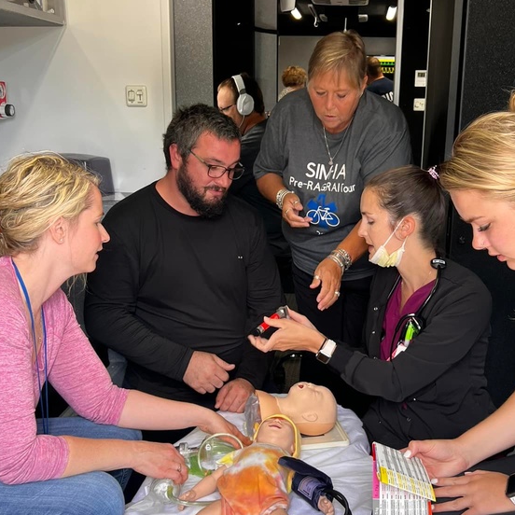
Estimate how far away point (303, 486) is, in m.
1.525
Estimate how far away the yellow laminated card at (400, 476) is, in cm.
144.4
